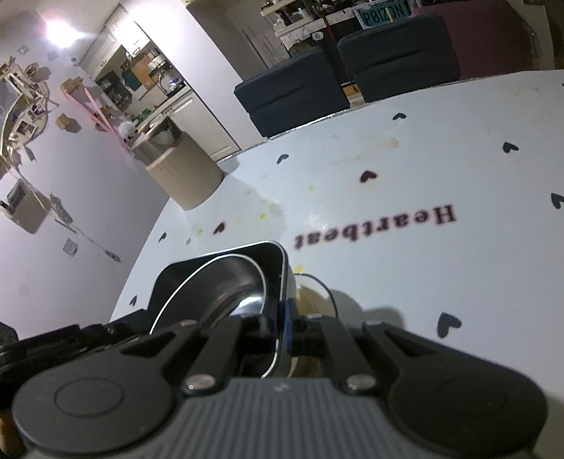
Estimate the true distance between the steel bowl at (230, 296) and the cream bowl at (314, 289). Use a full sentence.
The 3D distance between the steel bowl at (230, 296) and the cream bowl at (314, 289) comes to 14.0 centimeters.

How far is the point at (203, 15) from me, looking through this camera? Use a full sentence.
Seen from the camera, the point at (203, 15) lies at a depth of 155.4 centimeters.

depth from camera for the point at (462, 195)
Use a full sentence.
Relative to the camera, the point at (462, 195) sits at a depth of 27.5 centimeters.

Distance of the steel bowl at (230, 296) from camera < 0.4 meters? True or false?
true

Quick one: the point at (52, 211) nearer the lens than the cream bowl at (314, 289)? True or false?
false

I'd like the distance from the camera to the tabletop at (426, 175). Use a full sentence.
The tabletop at (426, 175) has a depth from the camera of 32.5 centimeters.

